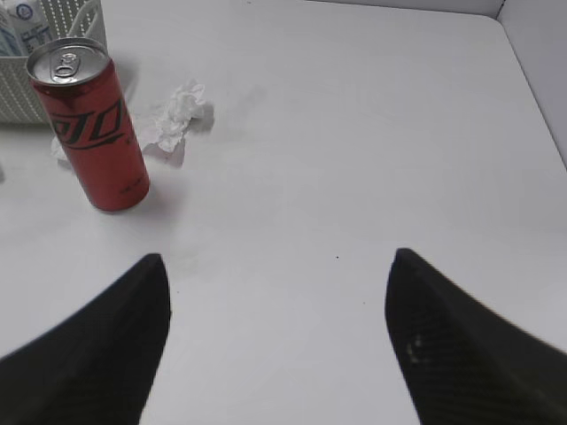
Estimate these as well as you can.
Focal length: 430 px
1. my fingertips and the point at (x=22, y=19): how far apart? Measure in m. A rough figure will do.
About 0.41 m straight-line.
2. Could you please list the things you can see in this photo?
I can see a red drink can, a crumpled white tissue, part of a grey basket with items in it, a white tabletop and two dark gripper fingers.
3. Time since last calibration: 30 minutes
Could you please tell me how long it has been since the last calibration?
30 minutes
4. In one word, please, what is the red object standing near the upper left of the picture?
Can
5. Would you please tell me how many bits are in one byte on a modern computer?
Eight bits
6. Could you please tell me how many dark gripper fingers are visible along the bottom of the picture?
There are two dark gripper fingers visible.
